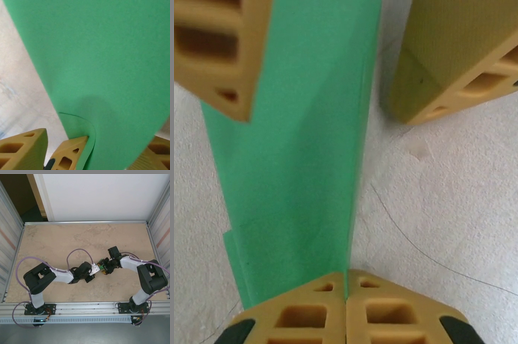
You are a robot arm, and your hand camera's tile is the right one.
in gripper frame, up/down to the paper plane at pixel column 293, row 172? up by 2.6 cm
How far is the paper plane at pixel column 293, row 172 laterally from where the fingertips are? left by 2.0 cm
